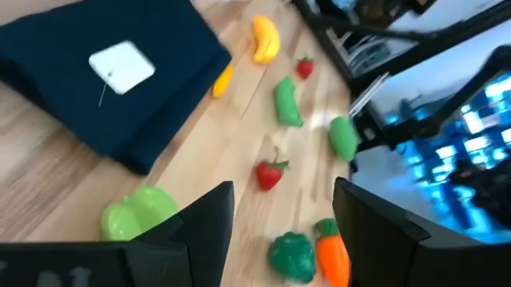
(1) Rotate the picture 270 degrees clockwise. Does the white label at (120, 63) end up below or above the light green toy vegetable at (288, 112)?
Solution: Below.
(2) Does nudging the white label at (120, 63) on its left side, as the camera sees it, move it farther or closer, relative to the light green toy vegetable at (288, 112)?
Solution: Closer.
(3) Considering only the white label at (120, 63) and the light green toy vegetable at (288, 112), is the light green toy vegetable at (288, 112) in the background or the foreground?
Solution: The background.
